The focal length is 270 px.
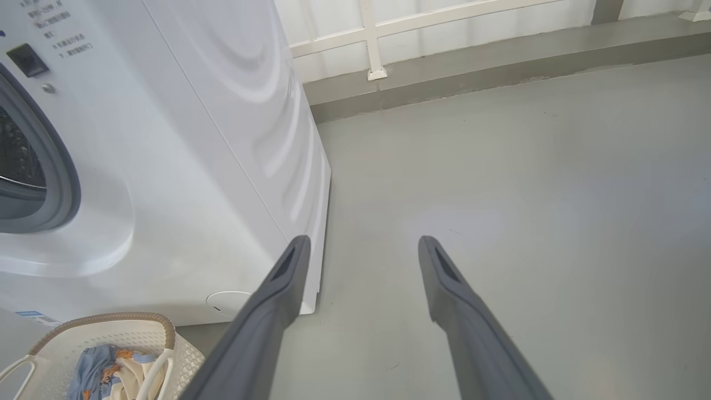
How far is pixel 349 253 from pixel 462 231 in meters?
0.227

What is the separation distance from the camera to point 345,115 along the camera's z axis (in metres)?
0.979

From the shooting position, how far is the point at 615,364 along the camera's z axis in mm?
331

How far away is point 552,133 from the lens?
67.4cm

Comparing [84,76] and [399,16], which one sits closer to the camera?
[84,76]

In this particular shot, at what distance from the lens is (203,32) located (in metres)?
0.265

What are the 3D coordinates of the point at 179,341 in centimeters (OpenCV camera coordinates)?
(-24.4, 20.1, 37.6)

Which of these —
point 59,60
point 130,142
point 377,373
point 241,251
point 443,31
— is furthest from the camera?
point 443,31

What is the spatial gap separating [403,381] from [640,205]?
1.695 ft

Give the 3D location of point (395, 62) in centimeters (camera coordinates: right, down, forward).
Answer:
(16.2, -54.2, 110.3)

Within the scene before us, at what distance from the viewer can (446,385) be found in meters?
0.361

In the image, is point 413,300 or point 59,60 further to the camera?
point 413,300

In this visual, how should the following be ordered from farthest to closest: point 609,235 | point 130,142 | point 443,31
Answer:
1. point 443,31
2. point 609,235
3. point 130,142

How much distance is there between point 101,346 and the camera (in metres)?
0.437

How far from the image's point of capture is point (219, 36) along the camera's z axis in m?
0.291

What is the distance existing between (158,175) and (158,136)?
0.146 ft

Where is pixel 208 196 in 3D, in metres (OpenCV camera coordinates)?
(-0.144, 0.000, 0.270)

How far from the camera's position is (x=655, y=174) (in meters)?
0.512

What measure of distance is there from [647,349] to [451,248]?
0.285 m

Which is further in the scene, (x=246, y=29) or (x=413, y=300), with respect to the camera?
(x=413, y=300)

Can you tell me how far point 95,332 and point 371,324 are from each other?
44.7 cm

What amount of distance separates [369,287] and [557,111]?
27.44 inches

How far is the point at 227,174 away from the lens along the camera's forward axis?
277 mm
